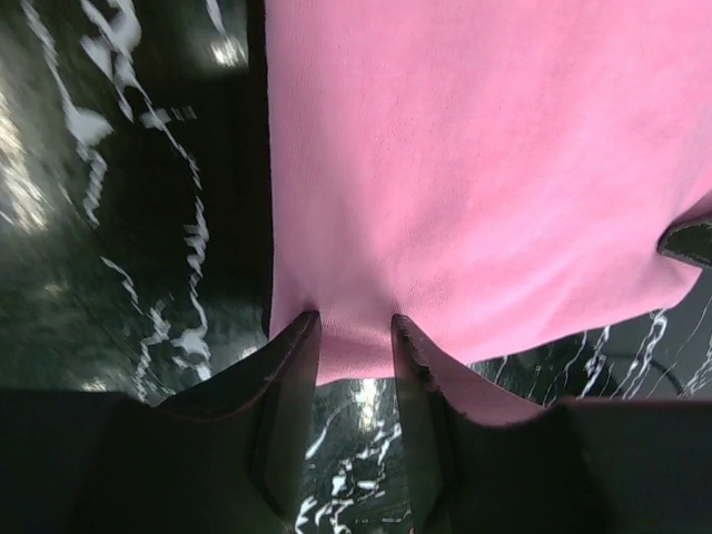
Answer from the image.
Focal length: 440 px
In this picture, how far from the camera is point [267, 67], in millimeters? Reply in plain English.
Point [267, 67] has a depth from the camera of 107 mm.
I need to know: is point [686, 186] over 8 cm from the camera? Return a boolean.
true
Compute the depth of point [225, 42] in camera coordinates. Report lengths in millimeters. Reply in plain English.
From the lens, point [225, 42] is about 100 mm away.
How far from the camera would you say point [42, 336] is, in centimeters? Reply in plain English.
The depth of point [42, 336] is 11.8 cm.
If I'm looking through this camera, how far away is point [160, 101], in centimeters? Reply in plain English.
The distance between the lens and point [160, 101] is 10.1 cm.
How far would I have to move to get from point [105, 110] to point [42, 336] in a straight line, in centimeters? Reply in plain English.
Measured in 3D, the distance from point [105, 110] to point [42, 336] is 6.5 cm.
